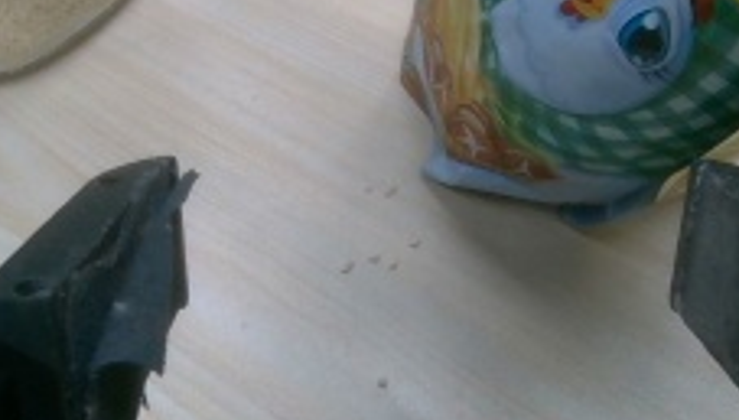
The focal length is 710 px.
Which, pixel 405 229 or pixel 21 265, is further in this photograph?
pixel 405 229

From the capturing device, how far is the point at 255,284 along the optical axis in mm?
168

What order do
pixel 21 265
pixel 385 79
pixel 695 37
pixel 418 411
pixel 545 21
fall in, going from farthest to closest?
pixel 385 79 > pixel 418 411 > pixel 545 21 > pixel 695 37 > pixel 21 265

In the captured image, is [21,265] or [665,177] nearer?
[21,265]

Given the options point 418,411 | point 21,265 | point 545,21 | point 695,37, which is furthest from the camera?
point 418,411

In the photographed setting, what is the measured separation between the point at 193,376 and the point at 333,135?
0.07 metres

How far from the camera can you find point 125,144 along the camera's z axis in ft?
0.62

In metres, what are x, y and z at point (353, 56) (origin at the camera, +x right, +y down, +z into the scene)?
(-0.005, -0.046, 0.209)

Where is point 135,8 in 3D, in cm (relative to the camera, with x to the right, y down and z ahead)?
(-7.4, -6.4, 21.9)

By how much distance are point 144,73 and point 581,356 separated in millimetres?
141

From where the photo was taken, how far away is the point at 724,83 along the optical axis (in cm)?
10.0

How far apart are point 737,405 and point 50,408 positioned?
0.464 feet

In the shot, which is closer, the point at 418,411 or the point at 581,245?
the point at 418,411

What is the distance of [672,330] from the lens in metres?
0.16

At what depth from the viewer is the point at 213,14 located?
21.8cm

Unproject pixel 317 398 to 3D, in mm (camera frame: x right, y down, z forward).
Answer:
(-11, 40, 154)

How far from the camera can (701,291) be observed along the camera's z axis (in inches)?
3.71

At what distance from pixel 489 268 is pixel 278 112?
0.07 m

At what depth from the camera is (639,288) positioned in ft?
0.56

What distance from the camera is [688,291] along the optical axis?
0.10m

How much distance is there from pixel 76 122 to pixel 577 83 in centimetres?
13.9

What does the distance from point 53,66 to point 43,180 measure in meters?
0.04

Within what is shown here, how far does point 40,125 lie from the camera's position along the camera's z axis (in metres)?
0.19
